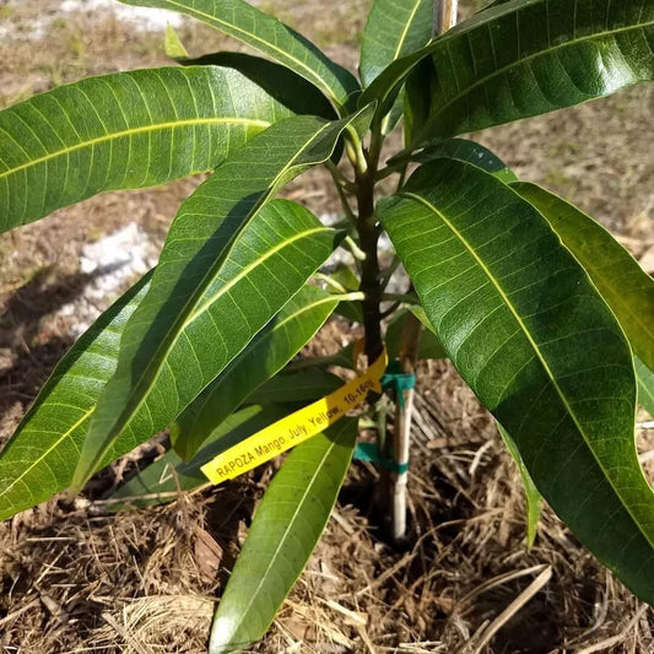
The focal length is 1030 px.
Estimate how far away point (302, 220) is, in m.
0.665
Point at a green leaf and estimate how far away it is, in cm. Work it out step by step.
Location: (216, 282)
Endpoints: (76, 488), (319, 120)
Apparent size = sqrt((319 - 76)^2 + (488 - 120)^2) = 441 px
Physical size ≈ 25.3 cm
Depth = focal length * physical size / apparent size = 1030 * 25.3 / 441 = 59.1 cm
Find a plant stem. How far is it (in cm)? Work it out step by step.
Location: (371, 250)
Endpoints: (371, 361), (373, 133)
Apparent size = sqrt((373 - 371)^2 + (361 - 133)^2) = 228 px
Physical size ≈ 16.1 cm
Depth = focal length * physical size / apparent size = 1030 * 16.1 / 228 = 72.7 cm
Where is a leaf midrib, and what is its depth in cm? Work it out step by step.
Location: (203, 285)
Endpoints: (95, 459), (325, 123)
Apparent size = sqrt((325 - 95)^2 + (459 - 123)^2) = 407 px
Physical size ≈ 19.2 cm
Depth = focal length * physical size / apparent size = 1030 * 19.2 / 407 = 48.6 cm
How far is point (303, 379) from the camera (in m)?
0.843
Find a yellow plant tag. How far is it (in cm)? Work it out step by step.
Location: (295, 427)
Endpoints: (209, 479), (385, 368)
Apparent size = sqrt((385 - 209)^2 + (479 - 368)^2) = 208 px
Physical size ≈ 15.4 cm
Depth = focal length * physical size / apparent size = 1030 * 15.4 / 208 = 76.3 cm
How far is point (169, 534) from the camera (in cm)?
81.7
